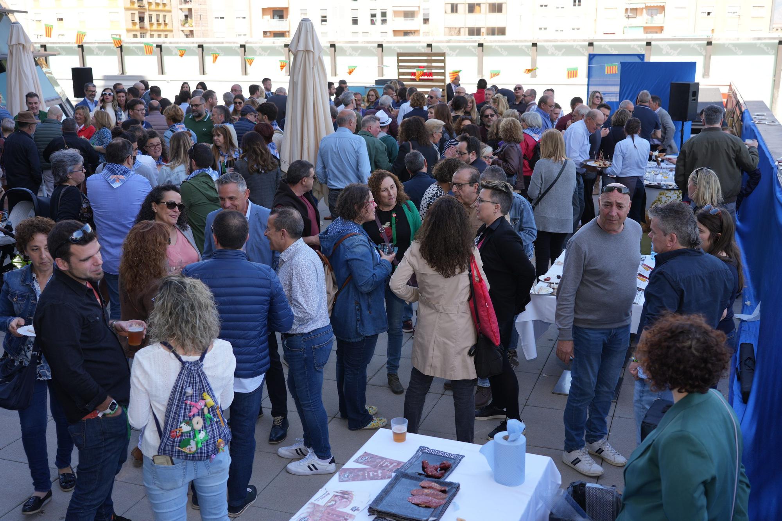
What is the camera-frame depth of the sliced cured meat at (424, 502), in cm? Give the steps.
Edge pixels: (408, 497), (442, 504)
Physical size parallel to the image plane ≈ 13.7 cm
Size in pixels = sqrt((442 - 408)^2 + (504 - 497)^2) = 35 px
Focal length ≈ 670 px
Depth = focal length * physical size / size in pixels = 670 * 13.7 / 35 = 262.3 cm
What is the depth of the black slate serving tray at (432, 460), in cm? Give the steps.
Edge pixels: (397, 471), (464, 456)
Physical size parallel to the image plane ≈ 29.9 cm
Size in pixels = sqrt((464 - 397)^2 + (471 - 456)^2) = 69 px
Depth = focal length * physical size / size in pixels = 670 * 29.9 / 69 = 290.3 cm
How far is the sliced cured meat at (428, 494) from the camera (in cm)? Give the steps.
Edge pixels: (411, 490), (447, 496)
Physical size parallel to the image plane ≈ 14.4 cm
Size in pixels = sqrt((447 - 411)^2 + (496 - 490)^2) = 36 px
Depth = focal length * physical size / size in pixels = 670 * 14.4 / 36 = 268.0 cm
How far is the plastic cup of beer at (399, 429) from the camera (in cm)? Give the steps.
Edge pixels: (399, 417), (399, 442)
Physical size parallel to the image plane ≈ 11.6 cm
Size in pixels = 442 - 417 = 25 px
Depth = focal length * physical size / size in pixels = 670 * 11.6 / 25 = 310.9 cm
